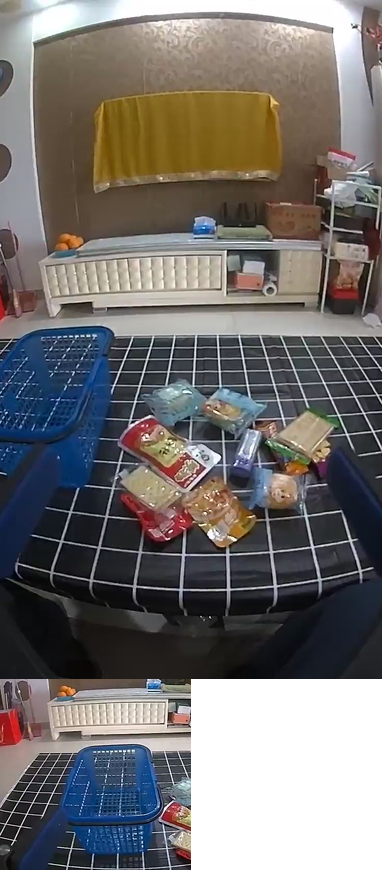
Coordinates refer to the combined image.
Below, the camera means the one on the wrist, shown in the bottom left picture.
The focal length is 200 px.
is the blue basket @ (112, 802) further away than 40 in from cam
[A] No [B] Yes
A
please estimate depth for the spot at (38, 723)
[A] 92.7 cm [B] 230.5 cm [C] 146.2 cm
B
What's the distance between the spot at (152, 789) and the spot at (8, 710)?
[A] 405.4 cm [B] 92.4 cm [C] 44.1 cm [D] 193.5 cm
D
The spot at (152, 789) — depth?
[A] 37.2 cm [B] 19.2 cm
A
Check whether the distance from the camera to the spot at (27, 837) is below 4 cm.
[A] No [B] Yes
A
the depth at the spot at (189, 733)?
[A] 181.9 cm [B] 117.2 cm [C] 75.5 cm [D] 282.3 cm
A
